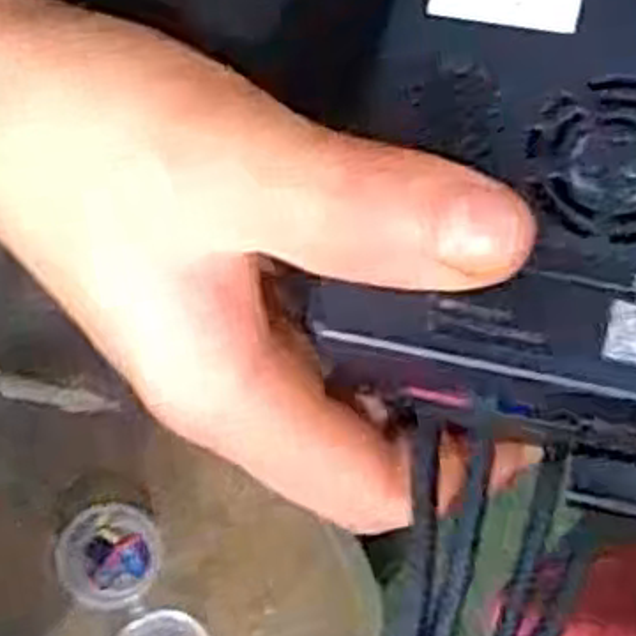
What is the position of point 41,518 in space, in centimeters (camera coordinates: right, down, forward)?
(-12.1, 8.8, 49.5)

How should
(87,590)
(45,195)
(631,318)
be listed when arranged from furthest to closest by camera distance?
(87,590) > (45,195) > (631,318)

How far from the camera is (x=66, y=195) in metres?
0.19

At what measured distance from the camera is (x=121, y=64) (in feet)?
0.61

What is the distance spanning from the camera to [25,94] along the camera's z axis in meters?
0.19

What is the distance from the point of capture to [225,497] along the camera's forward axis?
50.4 centimetres

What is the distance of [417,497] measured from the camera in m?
0.21

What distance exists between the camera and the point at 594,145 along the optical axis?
182mm

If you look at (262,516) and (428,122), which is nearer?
(428,122)

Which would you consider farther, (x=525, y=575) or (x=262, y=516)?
(x=262, y=516)

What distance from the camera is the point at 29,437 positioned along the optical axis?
50.4 centimetres

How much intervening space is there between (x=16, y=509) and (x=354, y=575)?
151 mm

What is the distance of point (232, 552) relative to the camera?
0.49m

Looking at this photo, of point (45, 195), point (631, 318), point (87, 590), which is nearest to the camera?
point (631, 318)

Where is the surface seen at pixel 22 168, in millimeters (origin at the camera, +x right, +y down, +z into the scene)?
(-50, -26, 191)

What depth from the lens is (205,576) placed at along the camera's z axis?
49.2 cm

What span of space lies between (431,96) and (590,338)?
51 millimetres

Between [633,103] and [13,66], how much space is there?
10.4cm

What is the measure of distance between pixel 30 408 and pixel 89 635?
0.10 metres

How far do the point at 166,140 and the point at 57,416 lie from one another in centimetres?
34.8

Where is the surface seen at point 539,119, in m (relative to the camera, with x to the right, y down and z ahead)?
(0.037, -0.033, 0.184)

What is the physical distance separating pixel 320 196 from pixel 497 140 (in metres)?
0.04

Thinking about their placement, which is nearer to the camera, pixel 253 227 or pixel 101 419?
pixel 253 227
